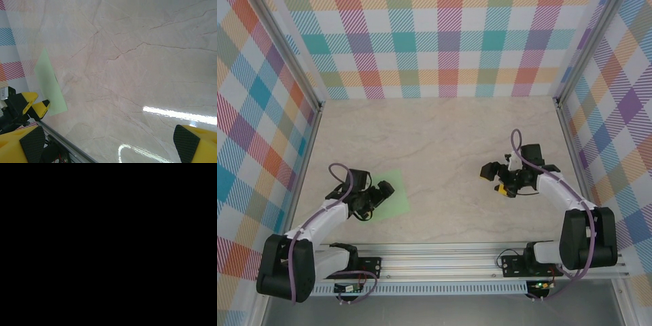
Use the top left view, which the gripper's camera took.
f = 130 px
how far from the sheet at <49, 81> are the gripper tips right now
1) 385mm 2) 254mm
1
